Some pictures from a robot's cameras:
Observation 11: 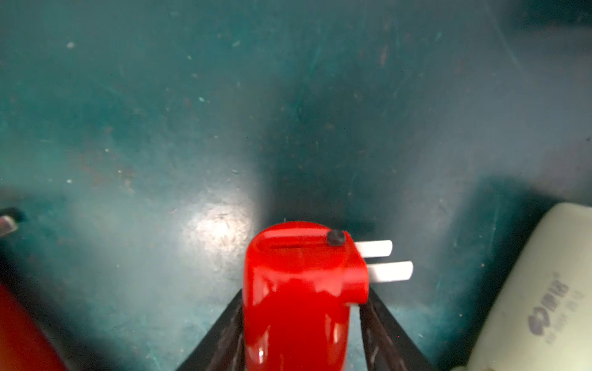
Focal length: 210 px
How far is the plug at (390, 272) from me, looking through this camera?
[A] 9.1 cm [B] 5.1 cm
[A] 9.1 cm
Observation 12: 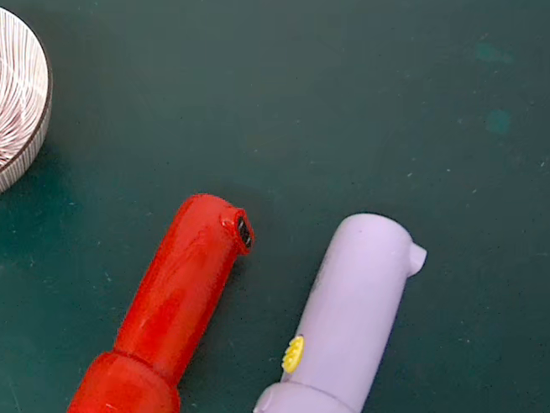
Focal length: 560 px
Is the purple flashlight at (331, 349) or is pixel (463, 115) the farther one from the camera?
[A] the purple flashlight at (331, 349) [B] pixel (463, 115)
[B] pixel (463, 115)
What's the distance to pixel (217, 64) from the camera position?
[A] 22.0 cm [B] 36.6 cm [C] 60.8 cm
[B] 36.6 cm
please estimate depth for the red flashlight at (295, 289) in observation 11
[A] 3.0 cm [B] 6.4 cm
[B] 6.4 cm
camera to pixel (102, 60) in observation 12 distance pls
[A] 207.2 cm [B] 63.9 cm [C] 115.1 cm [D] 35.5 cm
[D] 35.5 cm
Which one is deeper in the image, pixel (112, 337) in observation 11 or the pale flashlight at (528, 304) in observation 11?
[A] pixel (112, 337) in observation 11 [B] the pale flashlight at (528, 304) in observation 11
[A] pixel (112, 337) in observation 11
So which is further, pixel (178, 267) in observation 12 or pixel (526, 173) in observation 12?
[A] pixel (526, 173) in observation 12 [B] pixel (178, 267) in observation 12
[A] pixel (526, 173) in observation 12
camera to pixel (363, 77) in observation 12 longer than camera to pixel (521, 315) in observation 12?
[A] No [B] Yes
[B] Yes
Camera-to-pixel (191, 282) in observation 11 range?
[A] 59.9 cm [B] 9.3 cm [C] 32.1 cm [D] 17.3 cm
[B] 9.3 cm
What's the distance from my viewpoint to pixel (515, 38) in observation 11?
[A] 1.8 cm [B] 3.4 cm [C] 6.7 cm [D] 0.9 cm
[C] 6.7 cm
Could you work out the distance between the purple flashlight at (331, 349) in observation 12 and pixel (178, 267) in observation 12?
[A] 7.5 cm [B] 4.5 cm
[A] 7.5 cm
